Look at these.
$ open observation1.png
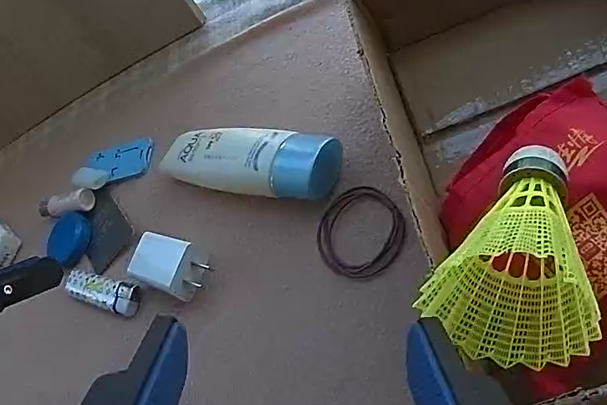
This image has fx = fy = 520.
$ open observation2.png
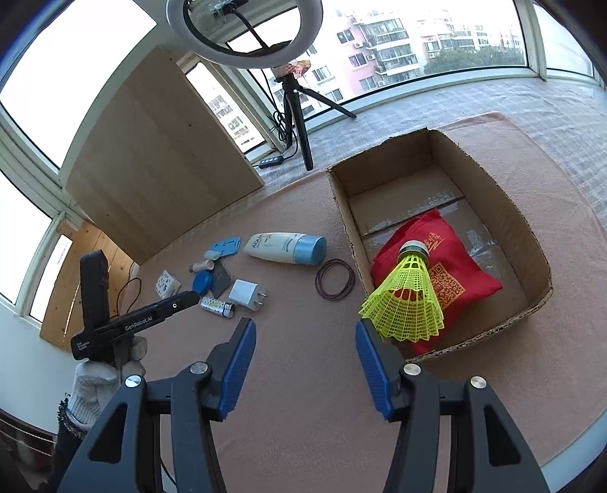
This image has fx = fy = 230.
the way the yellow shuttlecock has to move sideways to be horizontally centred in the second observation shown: left.
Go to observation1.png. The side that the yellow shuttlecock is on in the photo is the right.
